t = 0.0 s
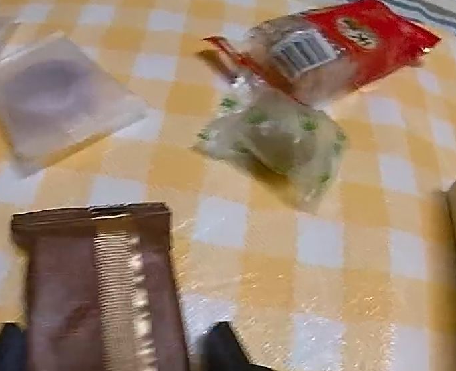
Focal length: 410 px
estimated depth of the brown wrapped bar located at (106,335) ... 0.107 m.
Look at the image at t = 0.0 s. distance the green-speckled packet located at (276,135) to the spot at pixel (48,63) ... 0.106 m.
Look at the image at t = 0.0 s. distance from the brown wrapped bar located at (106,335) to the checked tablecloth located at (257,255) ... 0.058 m.
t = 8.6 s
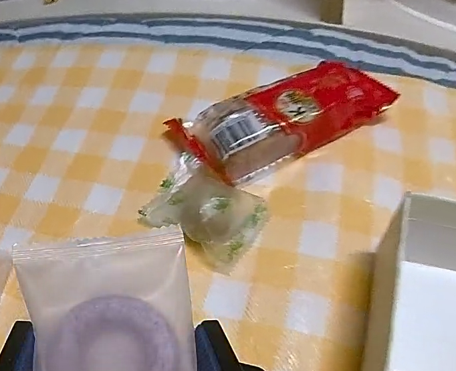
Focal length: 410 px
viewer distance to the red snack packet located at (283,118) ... 0.214 m.
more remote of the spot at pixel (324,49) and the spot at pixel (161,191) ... The spot at pixel (324,49).
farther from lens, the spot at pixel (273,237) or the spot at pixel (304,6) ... The spot at pixel (304,6).
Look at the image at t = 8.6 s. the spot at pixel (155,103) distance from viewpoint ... 0.255 m.
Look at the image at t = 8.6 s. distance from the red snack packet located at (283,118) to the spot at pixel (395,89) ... 0.101 m.
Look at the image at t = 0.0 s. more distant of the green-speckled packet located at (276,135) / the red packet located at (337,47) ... The red packet.
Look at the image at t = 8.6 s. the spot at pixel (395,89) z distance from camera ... 0.258 m.
